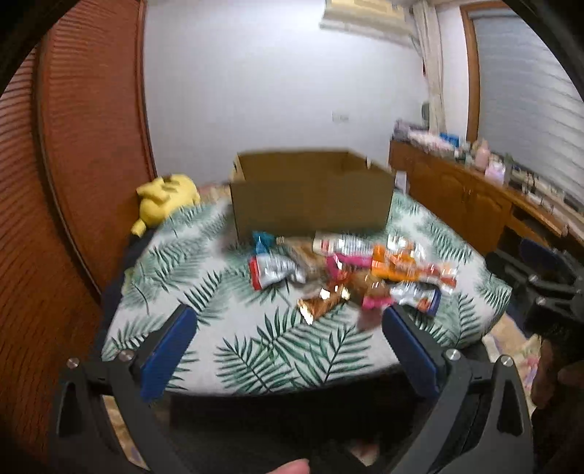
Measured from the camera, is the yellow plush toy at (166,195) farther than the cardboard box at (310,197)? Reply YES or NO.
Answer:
YES
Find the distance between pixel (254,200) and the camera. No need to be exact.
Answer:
0.36 meters
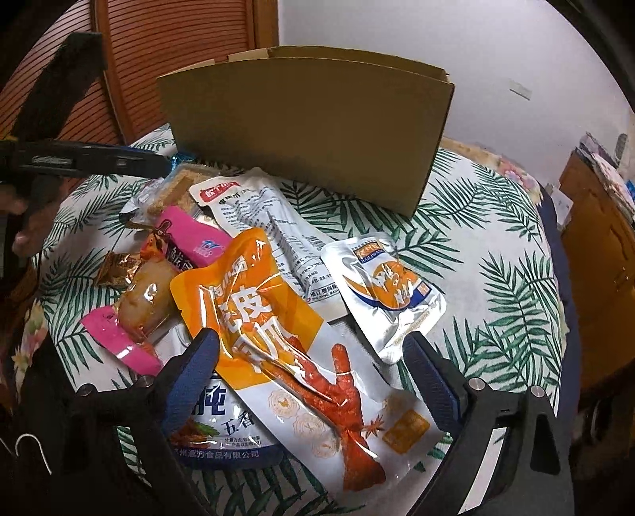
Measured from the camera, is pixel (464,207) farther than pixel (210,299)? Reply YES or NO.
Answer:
YES
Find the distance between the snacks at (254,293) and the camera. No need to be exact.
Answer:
0.12 meters
